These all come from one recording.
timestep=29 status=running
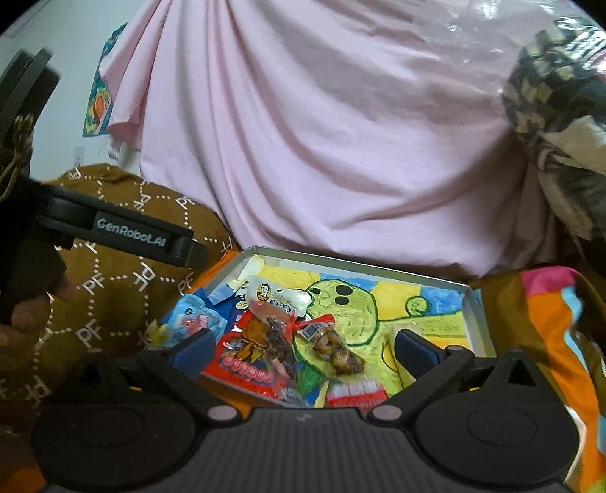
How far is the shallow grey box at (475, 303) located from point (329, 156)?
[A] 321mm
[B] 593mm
[A]
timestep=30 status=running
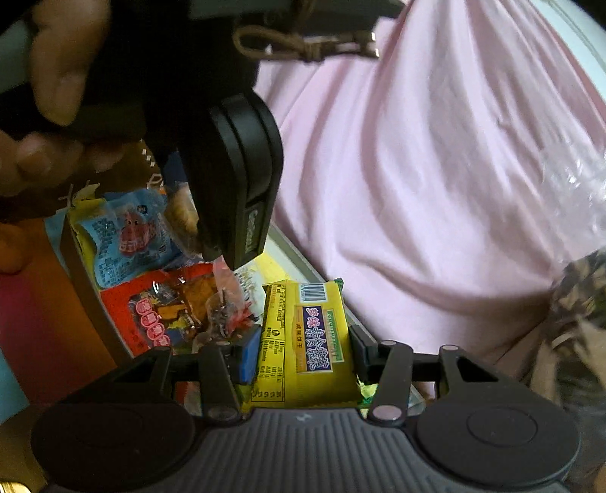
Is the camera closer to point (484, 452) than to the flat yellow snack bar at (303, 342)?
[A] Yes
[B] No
[A]
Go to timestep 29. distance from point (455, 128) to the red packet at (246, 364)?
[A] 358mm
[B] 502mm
[B]
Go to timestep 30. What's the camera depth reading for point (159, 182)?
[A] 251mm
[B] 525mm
[A]
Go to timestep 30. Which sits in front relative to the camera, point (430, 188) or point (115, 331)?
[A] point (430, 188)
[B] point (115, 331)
[B]
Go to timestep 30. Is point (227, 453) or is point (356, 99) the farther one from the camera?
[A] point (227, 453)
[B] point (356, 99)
[B]
